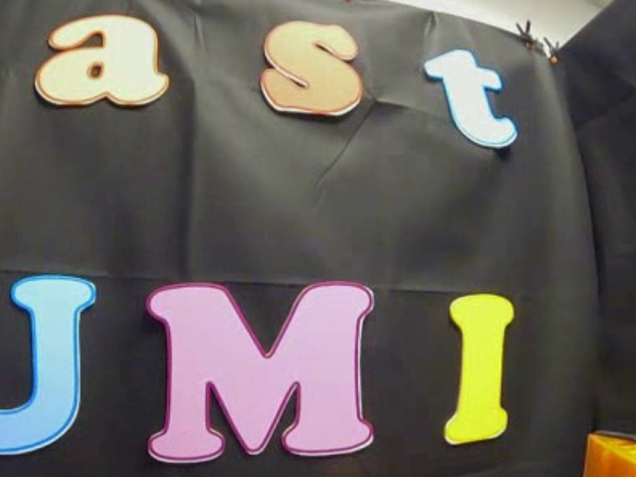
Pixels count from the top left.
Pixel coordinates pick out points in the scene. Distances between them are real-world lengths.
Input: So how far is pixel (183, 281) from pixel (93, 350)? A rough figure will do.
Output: It's about 187 millimeters.
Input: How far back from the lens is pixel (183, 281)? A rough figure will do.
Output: Looks like 776 millimeters.
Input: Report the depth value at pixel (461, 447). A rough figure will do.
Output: 841 millimeters or so.
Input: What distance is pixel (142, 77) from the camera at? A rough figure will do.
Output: Its depth is about 855 millimeters.
